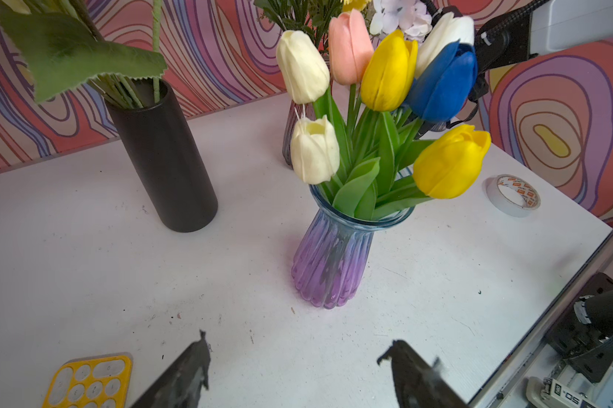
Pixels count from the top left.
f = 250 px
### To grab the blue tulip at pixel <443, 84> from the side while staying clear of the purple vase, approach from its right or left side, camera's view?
Right.

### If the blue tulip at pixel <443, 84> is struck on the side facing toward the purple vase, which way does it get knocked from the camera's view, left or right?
Right.

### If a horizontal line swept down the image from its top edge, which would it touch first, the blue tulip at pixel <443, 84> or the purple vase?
The blue tulip.

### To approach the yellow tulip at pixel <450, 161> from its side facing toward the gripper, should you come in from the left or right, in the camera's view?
Left.

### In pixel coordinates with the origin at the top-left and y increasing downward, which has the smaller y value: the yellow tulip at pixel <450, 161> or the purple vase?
The yellow tulip.

